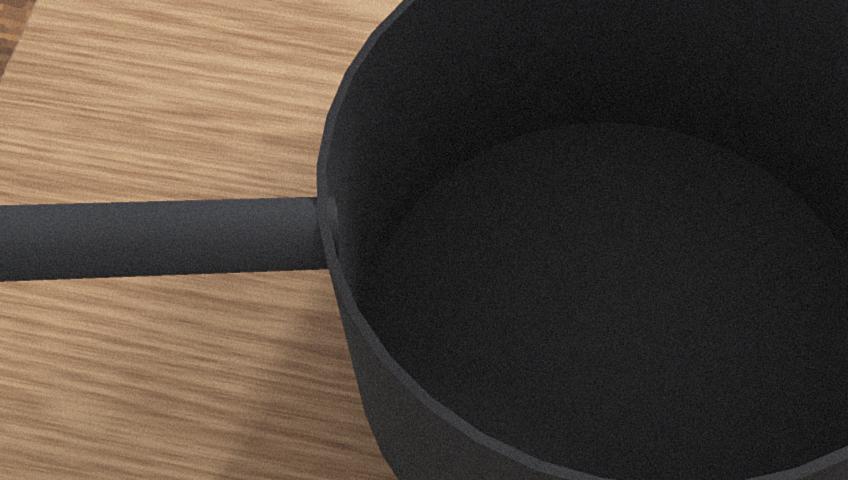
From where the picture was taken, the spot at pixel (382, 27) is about 426 mm away.
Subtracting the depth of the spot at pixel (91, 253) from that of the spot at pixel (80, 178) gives 160 mm.
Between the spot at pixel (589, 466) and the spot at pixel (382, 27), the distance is 168 mm.
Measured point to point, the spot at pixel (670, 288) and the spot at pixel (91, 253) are 223 mm apart.
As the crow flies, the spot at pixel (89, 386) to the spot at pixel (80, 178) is 92 mm.
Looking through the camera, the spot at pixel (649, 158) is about 530 mm away.
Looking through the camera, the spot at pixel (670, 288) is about 501 mm away.
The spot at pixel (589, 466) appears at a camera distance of 468 mm.
